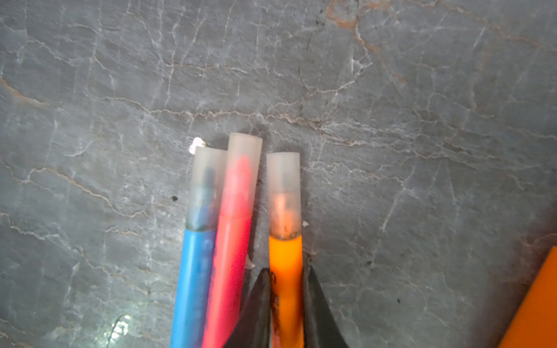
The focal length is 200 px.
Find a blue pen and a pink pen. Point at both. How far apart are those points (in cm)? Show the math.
Blue pen: at (193, 271), depth ≈ 8.8 cm
Pink pen: at (232, 255), depth ≈ 8.7 cm
Gap across the image ≈ 1.9 cm
Depth gap = 8.8 - 8.7 = 0.1 cm
Total distance = sqrt(gap across the image^2 + depth gap^2) = sqrt(1.9^2 + 0.1^2) = 1.9 cm
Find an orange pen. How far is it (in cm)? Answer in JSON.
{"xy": [286, 258], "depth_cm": 8.4}
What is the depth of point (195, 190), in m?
0.090
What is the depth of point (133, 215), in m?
0.105
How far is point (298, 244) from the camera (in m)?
0.086
